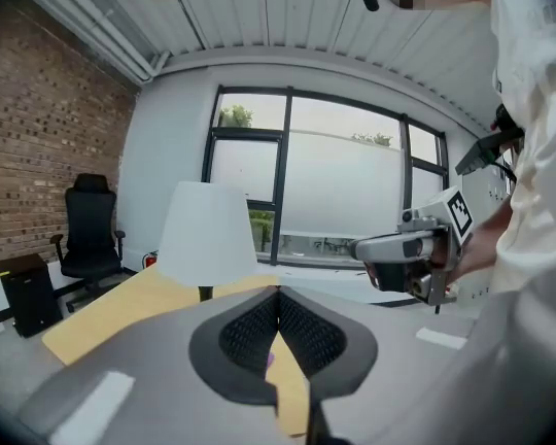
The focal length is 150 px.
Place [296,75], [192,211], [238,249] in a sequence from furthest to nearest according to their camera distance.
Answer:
[296,75], [238,249], [192,211]

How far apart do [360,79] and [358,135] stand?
70.2cm

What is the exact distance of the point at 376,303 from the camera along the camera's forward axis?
154.9 centimetres

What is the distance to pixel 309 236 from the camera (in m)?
1.818

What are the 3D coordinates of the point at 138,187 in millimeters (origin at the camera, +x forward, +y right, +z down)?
(1419, -1642, -378)

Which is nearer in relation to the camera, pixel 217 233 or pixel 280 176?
pixel 217 233

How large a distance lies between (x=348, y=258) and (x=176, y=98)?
115.44 inches

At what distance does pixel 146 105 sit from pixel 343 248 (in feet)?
10.426

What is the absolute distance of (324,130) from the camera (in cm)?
167.7

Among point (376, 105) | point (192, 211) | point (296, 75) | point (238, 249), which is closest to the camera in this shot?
point (192, 211)

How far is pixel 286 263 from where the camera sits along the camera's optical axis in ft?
5.914

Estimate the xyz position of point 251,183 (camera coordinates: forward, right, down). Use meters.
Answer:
(1.726, -0.302, -0.443)

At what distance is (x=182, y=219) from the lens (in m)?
0.229

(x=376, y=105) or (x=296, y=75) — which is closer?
(x=296, y=75)

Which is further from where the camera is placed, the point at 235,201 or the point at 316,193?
the point at 316,193

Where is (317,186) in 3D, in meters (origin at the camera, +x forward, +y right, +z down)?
(1.744, 0.464, -0.411)

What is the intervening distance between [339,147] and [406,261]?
6.296 ft

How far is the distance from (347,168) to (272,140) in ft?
3.169

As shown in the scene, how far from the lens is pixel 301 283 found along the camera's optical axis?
4.977ft

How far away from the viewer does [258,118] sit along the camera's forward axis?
65.49 inches

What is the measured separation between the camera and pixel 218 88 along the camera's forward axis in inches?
60.13

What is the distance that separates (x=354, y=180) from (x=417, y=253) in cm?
186.0

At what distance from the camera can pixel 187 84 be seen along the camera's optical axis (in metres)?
1.293
